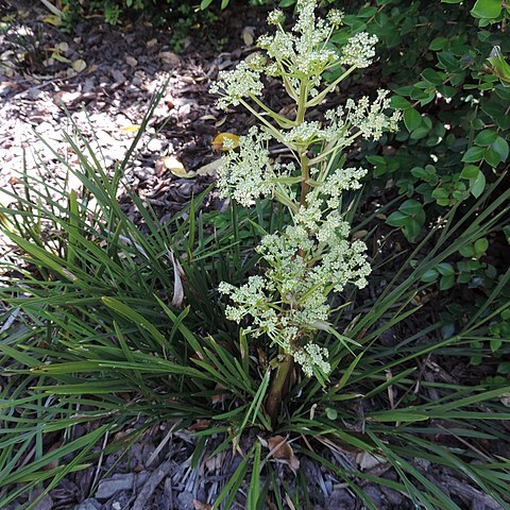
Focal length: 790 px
The fallen leaf at pixel (172,167) and the dried brown leaf at pixel (283,452) sit about 56 centimeters from each other.
Looking at the fallen leaf at pixel (172,167) and the dried brown leaf at pixel (283,452), what sits nearer the lens is the dried brown leaf.
